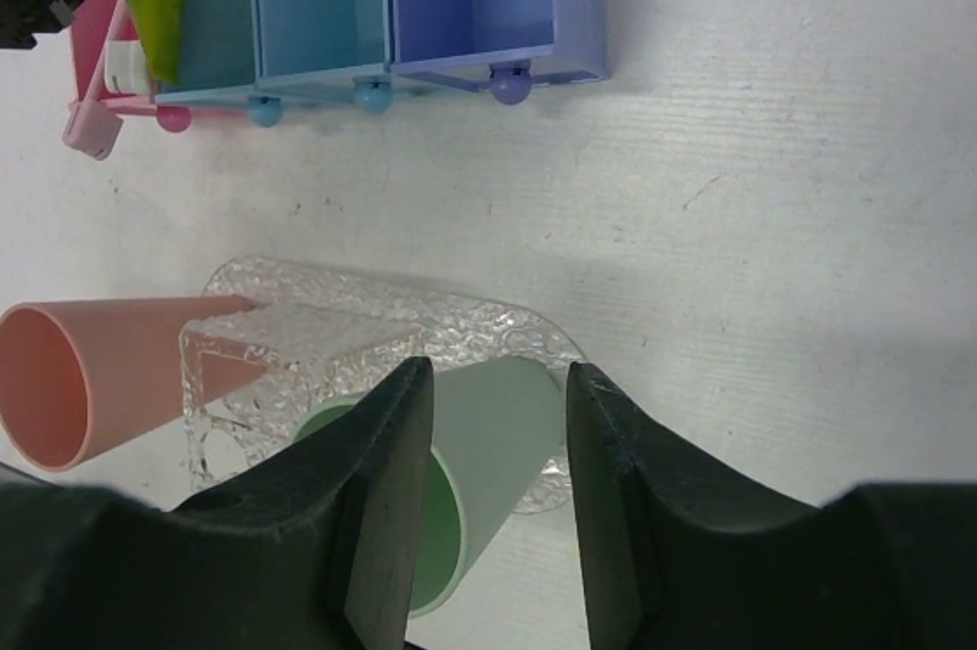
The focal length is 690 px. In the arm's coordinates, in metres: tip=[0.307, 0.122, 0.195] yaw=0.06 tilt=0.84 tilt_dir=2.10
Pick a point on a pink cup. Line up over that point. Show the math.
Pink cup: pixel (84, 371)
Spot straight below the gripper: (689, 279)
Offset right in the picture ≈ -0.255 m
Offset up in the picture ≈ -0.046 m
Picture right, in the arm's axes = (cos(yaw), sin(yaw)) = (cos(0.06), sin(0.06)) = (0.998, 0.060)
Picture up, in the arm's axes = (-sin(yaw), cos(yaw)) = (-0.060, 0.998)
Move = offset right × picture right + offset up × picture up = -0.255 × (0.998, 0.060) + (-0.046) × (-0.060, 0.998) = (-0.252, -0.061) m
New position = tip + move = (0.307, 0.122) + (-0.252, -0.061) = (0.055, 0.061) m
Length of the move = √((-0.252)² + (-0.061)²) = 0.259 m
Lined up before moving (within 0.02 m)? 0.259 ≥ 0.02, so no
